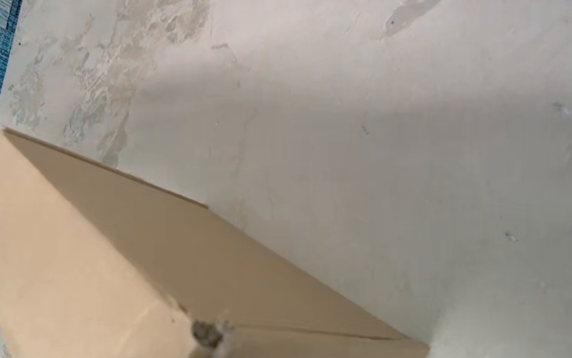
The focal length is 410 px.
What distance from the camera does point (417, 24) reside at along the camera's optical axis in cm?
25.0

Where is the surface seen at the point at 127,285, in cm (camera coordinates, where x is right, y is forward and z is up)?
(-3.8, 9.4, -2.4)

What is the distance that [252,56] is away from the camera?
0.995 ft

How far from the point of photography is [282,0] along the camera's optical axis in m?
0.302

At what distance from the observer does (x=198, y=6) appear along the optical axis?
347mm

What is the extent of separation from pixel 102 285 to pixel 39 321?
0.030 metres

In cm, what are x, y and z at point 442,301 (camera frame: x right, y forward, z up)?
(6.5, 21.1, -5.2)

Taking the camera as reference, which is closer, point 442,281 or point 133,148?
point 442,281

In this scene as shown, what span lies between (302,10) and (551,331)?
0.206 m

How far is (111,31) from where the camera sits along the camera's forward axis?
1.361ft

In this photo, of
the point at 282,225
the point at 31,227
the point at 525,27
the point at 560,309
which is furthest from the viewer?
the point at 282,225

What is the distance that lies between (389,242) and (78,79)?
36.9cm

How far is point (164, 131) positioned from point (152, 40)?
0.095 m

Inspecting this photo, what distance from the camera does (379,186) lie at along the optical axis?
9.35 inches

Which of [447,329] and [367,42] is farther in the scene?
[367,42]

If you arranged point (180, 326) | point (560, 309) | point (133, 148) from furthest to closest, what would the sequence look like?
1. point (133, 148)
2. point (560, 309)
3. point (180, 326)

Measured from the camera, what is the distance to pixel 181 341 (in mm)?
82

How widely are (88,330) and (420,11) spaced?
0.228 meters

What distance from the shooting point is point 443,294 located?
8.32 inches

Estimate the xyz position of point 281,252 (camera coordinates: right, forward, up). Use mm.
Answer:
(-5, 254, -41)

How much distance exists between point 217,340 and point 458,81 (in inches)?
7.48

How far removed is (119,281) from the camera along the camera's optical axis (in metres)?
0.096
